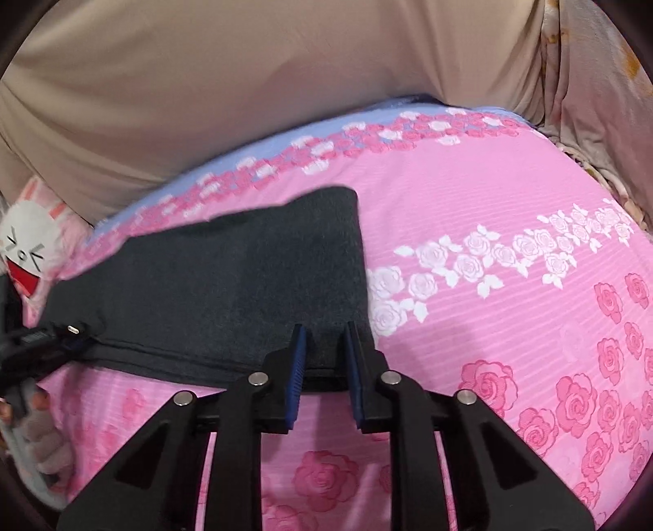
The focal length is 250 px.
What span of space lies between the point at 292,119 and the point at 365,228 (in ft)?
1.08

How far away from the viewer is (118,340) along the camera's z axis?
165 mm

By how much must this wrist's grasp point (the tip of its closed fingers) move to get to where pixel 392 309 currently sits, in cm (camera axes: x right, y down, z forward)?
(4.0, -1.0, 1.7)

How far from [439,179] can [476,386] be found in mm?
197

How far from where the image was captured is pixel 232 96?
0.32m

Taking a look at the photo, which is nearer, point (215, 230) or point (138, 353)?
point (138, 353)

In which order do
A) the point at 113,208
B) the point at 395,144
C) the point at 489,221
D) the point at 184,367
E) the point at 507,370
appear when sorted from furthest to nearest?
1. the point at 113,208
2. the point at 395,144
3. the point at 489,221
4. the point at 184,367
5. the point at 507,370

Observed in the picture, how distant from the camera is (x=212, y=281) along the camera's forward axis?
0.18 metres

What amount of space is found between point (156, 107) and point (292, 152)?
10.64 inches

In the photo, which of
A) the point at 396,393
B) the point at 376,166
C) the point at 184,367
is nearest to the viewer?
the point at 396,393

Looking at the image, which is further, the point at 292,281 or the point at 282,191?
the point at 282,191

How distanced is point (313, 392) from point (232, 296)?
86 mm

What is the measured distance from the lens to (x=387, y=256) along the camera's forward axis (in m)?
0.17

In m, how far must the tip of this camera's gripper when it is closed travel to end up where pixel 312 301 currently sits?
0.02

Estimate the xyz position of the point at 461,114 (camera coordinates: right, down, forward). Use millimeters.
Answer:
(238, -263, 330)

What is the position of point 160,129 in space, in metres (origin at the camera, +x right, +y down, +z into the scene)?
(-0.304, -0.252, 0.342)

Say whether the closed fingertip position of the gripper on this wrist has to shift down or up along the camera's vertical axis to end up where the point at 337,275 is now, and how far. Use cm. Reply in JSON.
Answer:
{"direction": "up", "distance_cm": 3.0}

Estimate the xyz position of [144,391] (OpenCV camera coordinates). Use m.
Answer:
(-0.138, 0.096, 0.138)

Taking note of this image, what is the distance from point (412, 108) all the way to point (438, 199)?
0.28 m

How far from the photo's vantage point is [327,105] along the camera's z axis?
0.40 metres

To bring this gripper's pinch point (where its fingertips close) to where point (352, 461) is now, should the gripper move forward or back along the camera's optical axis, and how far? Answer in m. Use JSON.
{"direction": "back", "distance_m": 0.035}

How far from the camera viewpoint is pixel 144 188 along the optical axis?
48.0 cm

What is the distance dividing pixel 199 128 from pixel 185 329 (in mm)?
383

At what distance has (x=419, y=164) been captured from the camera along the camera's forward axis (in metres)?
0.25

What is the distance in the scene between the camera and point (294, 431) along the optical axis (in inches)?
4.37

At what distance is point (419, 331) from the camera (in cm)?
13.3

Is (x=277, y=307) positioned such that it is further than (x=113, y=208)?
No
